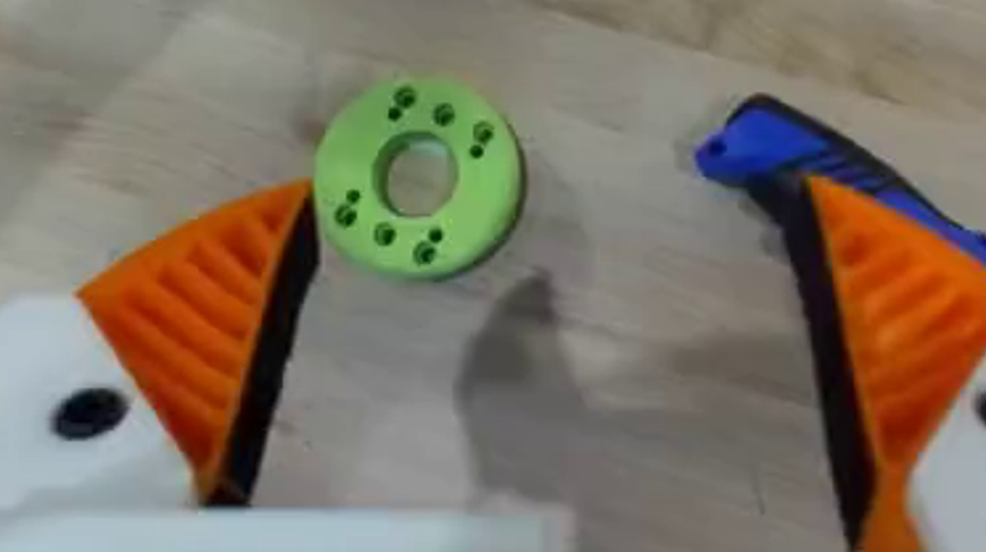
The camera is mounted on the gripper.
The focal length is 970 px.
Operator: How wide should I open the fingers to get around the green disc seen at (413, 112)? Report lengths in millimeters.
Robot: 90
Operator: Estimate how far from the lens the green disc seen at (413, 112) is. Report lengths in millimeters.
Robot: 423
